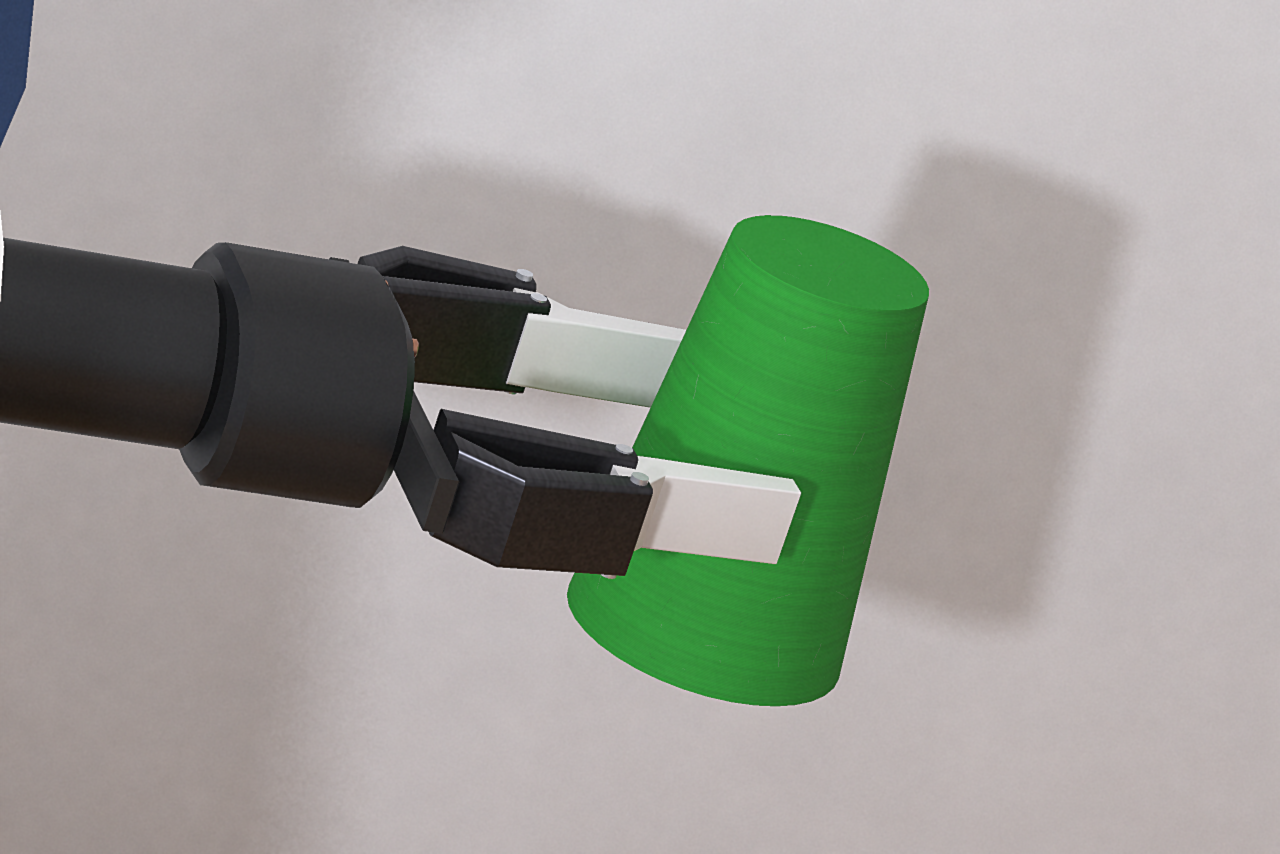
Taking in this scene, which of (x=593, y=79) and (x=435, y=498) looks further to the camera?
(x=593, y=79)

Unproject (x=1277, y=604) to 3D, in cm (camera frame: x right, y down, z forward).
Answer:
(20.2, 5.6, 157.8)

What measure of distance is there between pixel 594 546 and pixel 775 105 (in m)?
0.30

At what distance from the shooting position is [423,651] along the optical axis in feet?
5.18

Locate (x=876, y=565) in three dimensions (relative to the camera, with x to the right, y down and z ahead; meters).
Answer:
(0.075, 0.044, 1.570)

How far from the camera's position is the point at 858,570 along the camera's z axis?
51.79 inches

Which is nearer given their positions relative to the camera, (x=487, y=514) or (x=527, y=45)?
(x=487, y=514)

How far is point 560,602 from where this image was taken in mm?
1572

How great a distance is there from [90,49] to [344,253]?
10.0cm

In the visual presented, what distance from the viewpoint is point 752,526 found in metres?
1.27

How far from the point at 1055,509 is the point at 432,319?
1.036ft

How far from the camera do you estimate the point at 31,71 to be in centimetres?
149.9

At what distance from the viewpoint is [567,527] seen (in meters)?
1.23

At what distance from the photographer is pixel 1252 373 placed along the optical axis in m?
1.55

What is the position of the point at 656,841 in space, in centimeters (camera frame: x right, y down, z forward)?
(0.5, 13.4, 160.7)

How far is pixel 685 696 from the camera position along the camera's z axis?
5.204ft

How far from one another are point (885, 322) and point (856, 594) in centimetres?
8.4

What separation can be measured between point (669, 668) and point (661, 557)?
2.9 centimetres

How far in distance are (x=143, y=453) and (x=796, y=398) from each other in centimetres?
33.3

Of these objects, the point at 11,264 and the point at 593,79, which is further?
the point at 593,79

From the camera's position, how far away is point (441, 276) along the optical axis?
1.33 m
